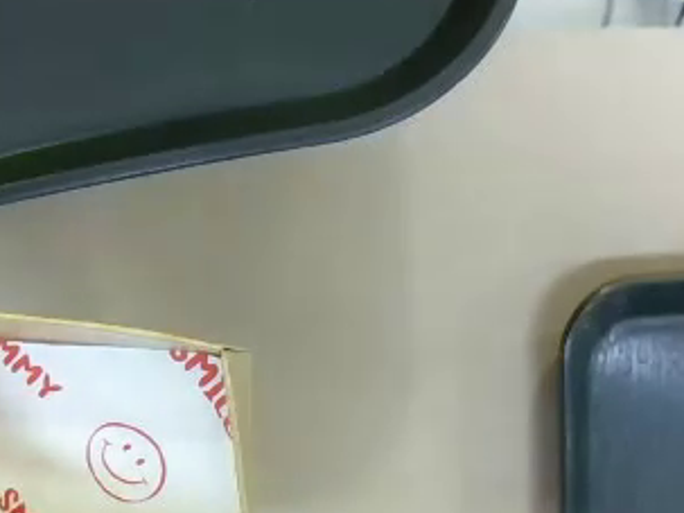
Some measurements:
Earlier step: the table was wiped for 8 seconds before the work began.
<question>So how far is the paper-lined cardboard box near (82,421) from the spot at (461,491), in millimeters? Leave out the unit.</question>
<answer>232</answer>
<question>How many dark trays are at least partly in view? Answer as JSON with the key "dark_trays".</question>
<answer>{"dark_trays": 2}</answer>
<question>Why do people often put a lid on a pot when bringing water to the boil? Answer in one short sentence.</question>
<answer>A lid keeps heat in so the water boils sooner.</answer>
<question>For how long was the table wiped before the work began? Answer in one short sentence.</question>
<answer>The table was wiped for 8 seconds.</answer>
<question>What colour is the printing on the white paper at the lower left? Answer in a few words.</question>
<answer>It is red</answer>
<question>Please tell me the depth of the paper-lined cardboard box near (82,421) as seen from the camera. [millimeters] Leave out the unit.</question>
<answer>144</answer>
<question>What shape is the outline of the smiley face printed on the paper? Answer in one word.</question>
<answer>Round</answer>
